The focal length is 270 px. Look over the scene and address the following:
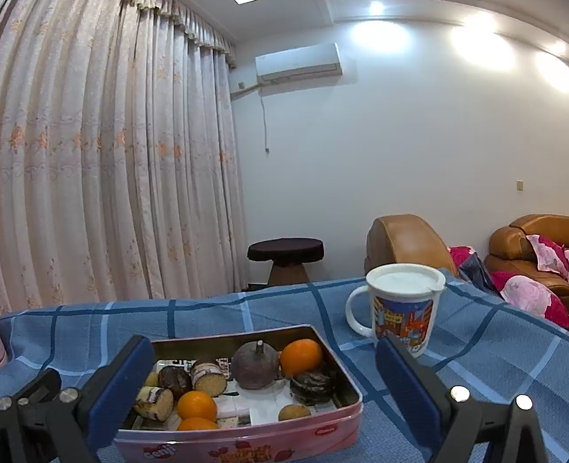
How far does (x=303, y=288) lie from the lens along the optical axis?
1.289ft

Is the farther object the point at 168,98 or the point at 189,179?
the point at 189,179

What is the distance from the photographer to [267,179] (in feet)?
8.610

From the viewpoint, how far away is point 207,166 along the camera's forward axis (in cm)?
212.7

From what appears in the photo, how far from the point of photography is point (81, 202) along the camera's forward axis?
0.999 metres

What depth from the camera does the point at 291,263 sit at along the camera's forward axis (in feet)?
6.898

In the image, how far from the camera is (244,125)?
8.509ft

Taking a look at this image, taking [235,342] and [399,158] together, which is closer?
[235,342]

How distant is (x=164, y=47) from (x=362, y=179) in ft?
6.598

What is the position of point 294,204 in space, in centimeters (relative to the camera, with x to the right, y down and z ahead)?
(10.0, -25.9, 259.2)

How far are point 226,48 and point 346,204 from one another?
2020 millimetres

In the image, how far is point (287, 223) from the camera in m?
2.639

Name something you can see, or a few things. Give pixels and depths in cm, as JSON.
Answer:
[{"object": "dark purple round fruit", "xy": [255, 365], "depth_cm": 23.6}, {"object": "stool", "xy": [286, 257], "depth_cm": 205.2}, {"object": "white lidded mug", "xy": [400, 308], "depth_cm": 26.1}, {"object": "pink tin box", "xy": [341, 433], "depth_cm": 15.5}, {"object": "small brown fruit", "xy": [293, 411], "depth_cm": 18.5}]

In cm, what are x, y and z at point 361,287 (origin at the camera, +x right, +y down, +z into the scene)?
(9.8, 6.9, 32.6)

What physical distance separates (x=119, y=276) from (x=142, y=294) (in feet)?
0.549

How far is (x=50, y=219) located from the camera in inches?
33.98

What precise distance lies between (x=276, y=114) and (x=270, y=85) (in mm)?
344

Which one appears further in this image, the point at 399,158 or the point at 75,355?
the point at 399,158
